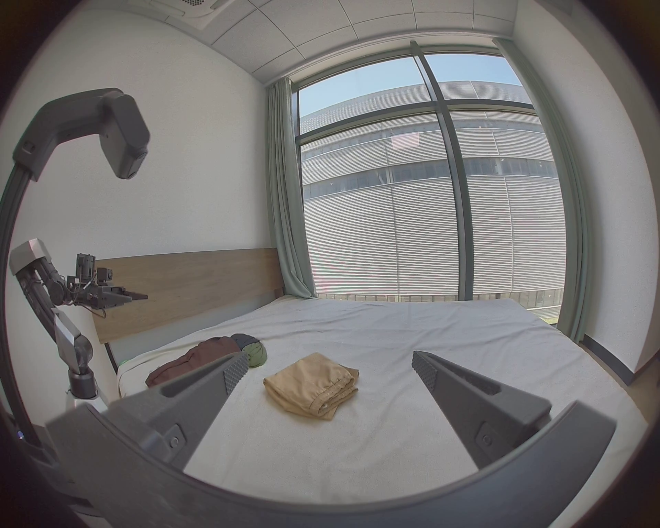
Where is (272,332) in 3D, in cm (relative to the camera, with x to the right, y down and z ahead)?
(-30.8, 37.2, 91.0)

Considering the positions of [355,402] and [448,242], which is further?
[448,242]

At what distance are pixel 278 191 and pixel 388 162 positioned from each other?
3.388 ft

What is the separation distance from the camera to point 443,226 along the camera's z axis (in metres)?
1.28

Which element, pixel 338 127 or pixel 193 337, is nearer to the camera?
pixel 193 337

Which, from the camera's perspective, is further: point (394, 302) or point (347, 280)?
point (347, 280)

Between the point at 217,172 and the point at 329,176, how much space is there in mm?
991

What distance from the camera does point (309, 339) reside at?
0.84m

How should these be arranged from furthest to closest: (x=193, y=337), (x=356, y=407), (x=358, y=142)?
1. (x=358, y=142)
2. (x=193, y=337)
3. (x=356, y=407)

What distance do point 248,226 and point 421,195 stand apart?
150.0 centimetres

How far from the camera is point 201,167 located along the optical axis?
102.6 centimetres

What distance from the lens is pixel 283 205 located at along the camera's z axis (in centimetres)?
156.9

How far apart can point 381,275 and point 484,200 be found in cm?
105.0

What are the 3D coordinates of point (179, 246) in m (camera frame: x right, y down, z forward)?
(-0.930, -0.113, 0.902)

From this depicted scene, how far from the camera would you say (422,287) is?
4.529ft

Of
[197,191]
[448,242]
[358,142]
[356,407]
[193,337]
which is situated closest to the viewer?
[356,407]

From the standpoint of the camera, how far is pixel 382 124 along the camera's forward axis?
4.488 ft

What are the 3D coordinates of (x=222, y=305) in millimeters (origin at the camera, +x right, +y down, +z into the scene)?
(-752, 286, 1129)

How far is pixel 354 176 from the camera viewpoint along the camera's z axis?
4.978 feet

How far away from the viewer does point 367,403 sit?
1.361ft

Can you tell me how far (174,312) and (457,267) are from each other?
79.09 inches

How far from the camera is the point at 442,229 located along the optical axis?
4.211ft

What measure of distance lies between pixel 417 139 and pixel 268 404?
6.497ft
